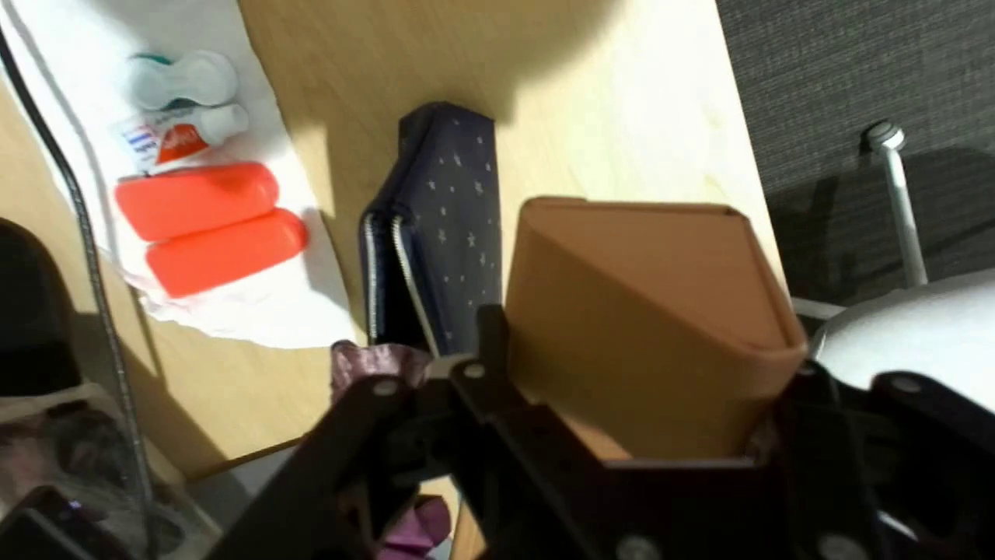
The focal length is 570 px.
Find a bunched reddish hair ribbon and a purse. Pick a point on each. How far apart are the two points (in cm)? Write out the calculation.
Bunched reddish hair ribbon: pixel (373, 361), depth ≈ 26.2 cm
Purse: pixel (459, 203), depth ≈ 29.8 cm
Difference in the image plane ≈ 8.6 cm
Depth difference = 29.8 − 26.2 = 3.6 cm
Straight-line distance = √(difference in the image plane² + depth difference²) = √(8.6² + 3.6²) = 9.3 cm
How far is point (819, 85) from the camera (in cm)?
103.2
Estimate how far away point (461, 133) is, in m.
0.312
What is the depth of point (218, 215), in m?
0.378
